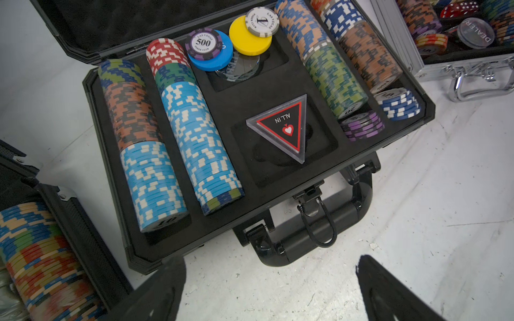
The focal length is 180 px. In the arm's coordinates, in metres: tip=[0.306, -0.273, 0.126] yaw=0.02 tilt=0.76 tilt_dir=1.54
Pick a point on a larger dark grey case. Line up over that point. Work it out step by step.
Larger dark grey case: at (236, 94)
Spot straight below the gripper: (259, 243)
Gap right in the picture ≈ -0.026 m
Gap up in the picture ≈ 0.139 m
Picture right, in the arm's axes = (cos(yaw), sin(yaw)) = (cos(0.02), sin(0.02)) = (1.000, 0.020)
Picture up, in the arm's axes = (-sin(yaw), cos(yaw)) = (-0.020, 1.000)
Move = gap right × picture right + gap up × picture up = -0.026 × (1.000, 0.020) + 0.139 × (-0.020, 1.000) = (-0.029, 0.138) m
New position = tip + move = (0.306, -0.273) + (-0.029, 0.138) = (0.277, -0.135) m
Length of the move = √((-0.029)² + 0.138²) = 0.141 m
Lined up already (within 0.02 m)? 0.141 ≥ 0.02, so no
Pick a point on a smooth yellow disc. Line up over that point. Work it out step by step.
Smooth yellow disc: at (247, 41)
Spot straight below the gripper: (259, 243)
Gap right in the picture ≈ -0.015 m
Gap up in the picture ≈ 0.198 m
Picture right, in the arm's axes = (cos(yaw), sin(yaw)) = (cos(0.02), sin(0.02)) = (1.000, 0.020)
Picture up, in the arm's axes = (-sin(yaw), cos(yaw)) = (-0.020, 1.000)
Move = gap right × picture right + gap up × picture up = -0.015 × (1.000, 0.020) + 0.198 × (-0.020, 1.000) = (-0.019, 0.198) m
New position = tip + move = (0.306, -0.273) + (-0.019, 0.198) = (0.287, -0.075) m
Length of the move = √((-0.019)² + 0.198²) = 0.199 m
Lined up already (within 0.02 m)? 0.199 ≥ 0.02, so no
